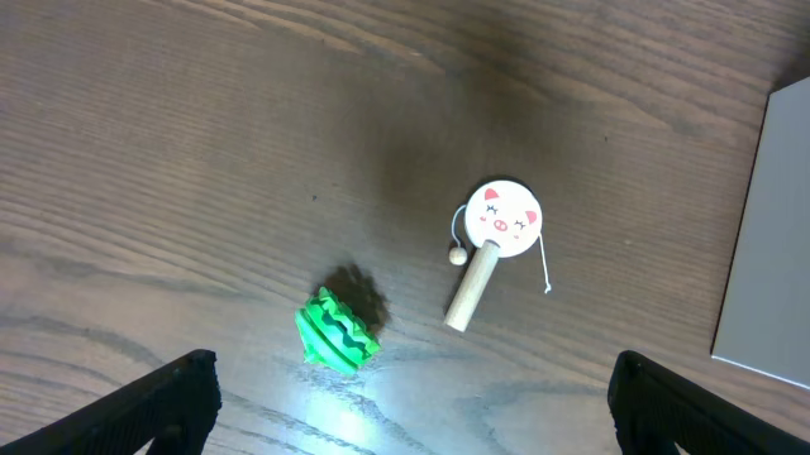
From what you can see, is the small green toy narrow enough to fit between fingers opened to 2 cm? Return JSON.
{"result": false}
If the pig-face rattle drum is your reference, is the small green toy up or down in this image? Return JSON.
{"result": "down"}
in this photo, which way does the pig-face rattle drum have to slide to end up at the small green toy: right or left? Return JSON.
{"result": "left"}
